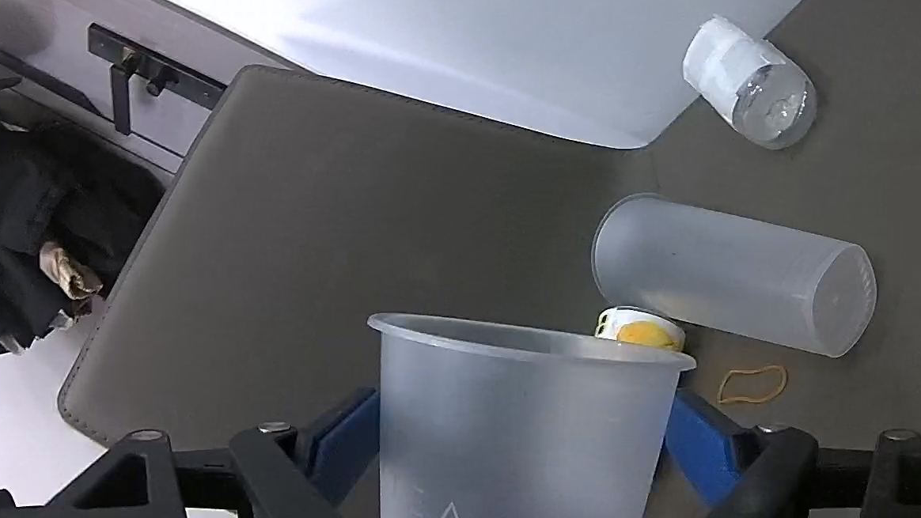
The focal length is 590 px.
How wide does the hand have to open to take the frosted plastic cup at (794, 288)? 69 mm
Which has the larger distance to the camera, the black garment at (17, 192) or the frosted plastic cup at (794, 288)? The black garment
